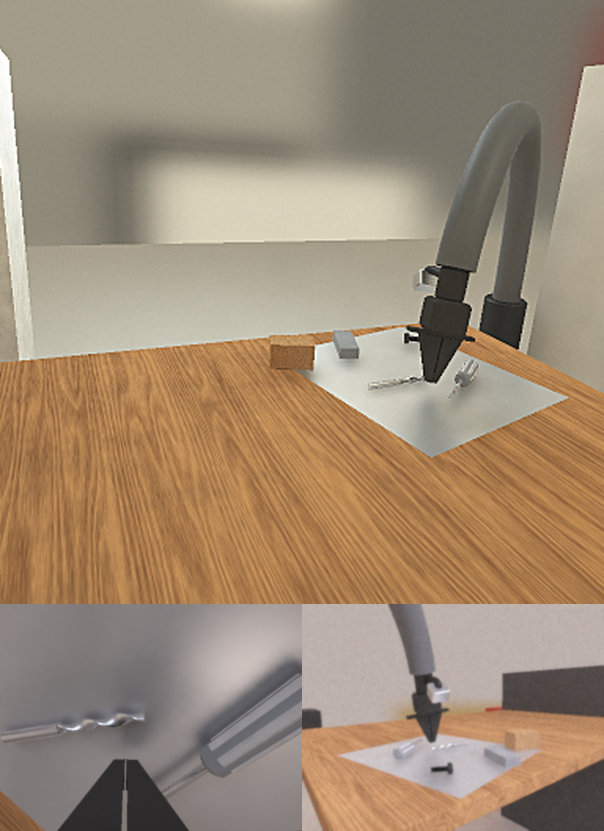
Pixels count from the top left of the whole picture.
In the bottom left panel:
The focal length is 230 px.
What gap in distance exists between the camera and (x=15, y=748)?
0.530ft

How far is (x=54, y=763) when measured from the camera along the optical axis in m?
0.167

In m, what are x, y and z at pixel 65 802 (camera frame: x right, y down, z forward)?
(-0.075, 0.075, 0.190)

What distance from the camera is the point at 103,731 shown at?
148mm

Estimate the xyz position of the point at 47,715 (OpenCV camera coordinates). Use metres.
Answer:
(-0.068, -0.001, 0.144)

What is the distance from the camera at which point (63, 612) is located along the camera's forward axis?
0.370 ft

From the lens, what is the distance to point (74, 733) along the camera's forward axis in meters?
0.150

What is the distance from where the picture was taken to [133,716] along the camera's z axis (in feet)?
0.433

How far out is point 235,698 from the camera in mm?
131

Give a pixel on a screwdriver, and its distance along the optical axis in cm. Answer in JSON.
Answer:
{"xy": [266, 727], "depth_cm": 11.5}

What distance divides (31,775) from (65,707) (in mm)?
78

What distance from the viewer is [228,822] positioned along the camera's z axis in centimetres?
18.6
